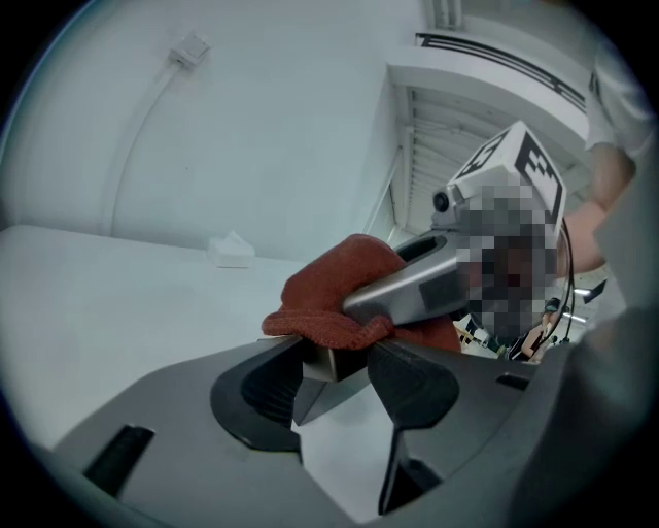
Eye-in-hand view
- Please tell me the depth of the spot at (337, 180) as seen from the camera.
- About 97.5 centimetres from the camera.
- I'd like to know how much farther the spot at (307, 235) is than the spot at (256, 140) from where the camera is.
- About 53.1 centimetres further away.
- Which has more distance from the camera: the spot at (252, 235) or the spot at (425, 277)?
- It would be the spot at (252, 235).
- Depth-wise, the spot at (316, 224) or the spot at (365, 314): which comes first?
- That would be the spot at (365, 314).
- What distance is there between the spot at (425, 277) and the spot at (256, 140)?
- About 64.7 centimetres.
